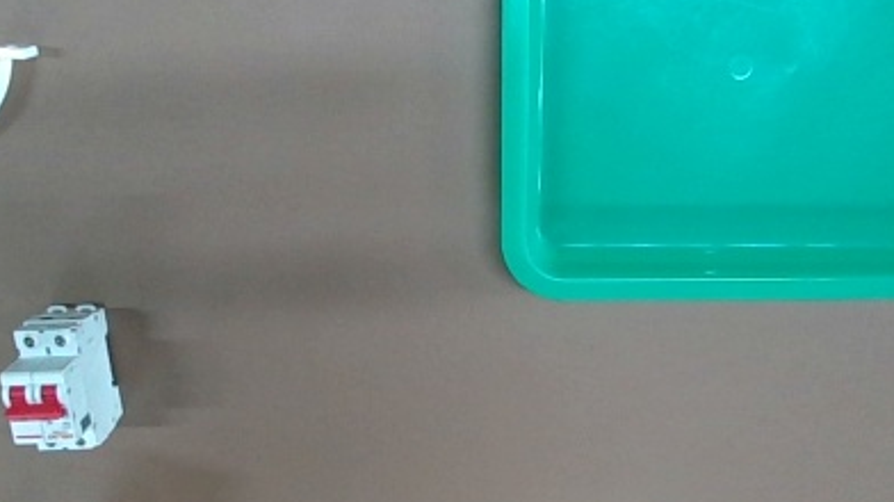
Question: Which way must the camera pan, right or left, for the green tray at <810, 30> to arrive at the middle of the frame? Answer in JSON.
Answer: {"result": "right"}

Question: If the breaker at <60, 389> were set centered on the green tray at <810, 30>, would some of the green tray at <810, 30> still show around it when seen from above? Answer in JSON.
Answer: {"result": "yes"}

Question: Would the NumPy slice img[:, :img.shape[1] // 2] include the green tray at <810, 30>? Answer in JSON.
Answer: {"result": "no"}

